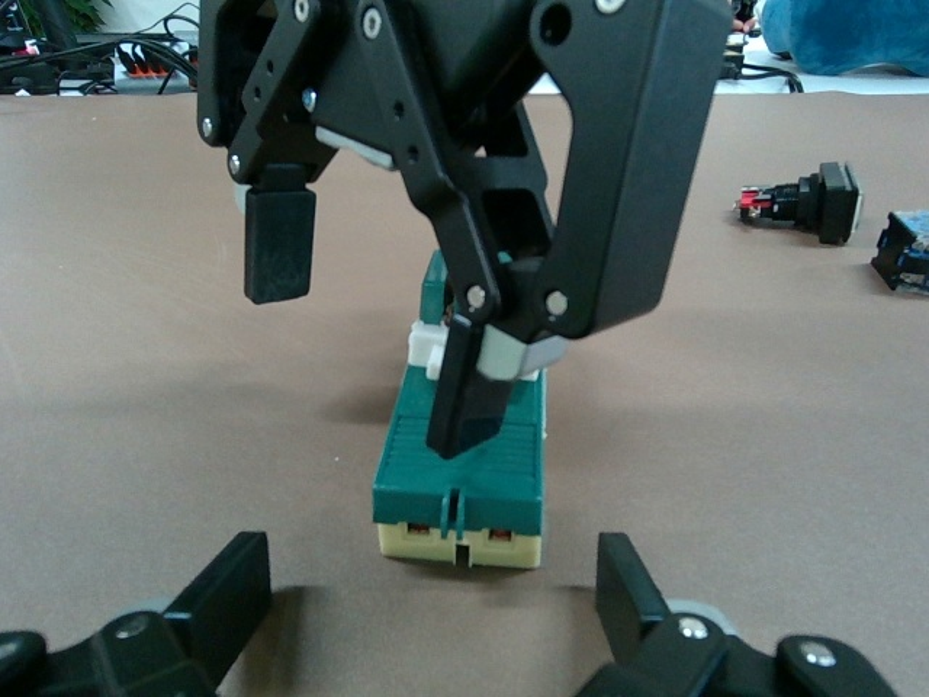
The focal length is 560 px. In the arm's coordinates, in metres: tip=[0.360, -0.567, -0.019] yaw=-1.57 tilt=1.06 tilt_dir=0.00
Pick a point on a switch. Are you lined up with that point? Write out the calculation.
Switch: at (462, 472)
Where the gripper would land if lowered vertically: (433, 567)
Gap right in the picture ≈ 0.009 m
Gap up in the picture ≈ 0.003 m
Picture right, in the arm's axes = (cos(yaw), sin(yaw)) = (cos(-1.57), sin(-1.57)) = (0.001, -1.000)
Picture up, in the arm's axes = (-sin(yaw), cos(yaw)) = (1.000, 0.001)
Move = gap right × picture right + gap up × picture up = 0.009 × (0.001, -1.000) + 0.003 × (1.000, 0.001) = (0.003, -0.009) m
New position = tip + move = (0.360, -0.567) + (0.003, -0.009) = (0.363, -0.576) m
Distance to move = √(0.003² + (-0.009)²) = 0.009 m
Lined up (within 0.02 m)? 0.009 < 0.02, so yes
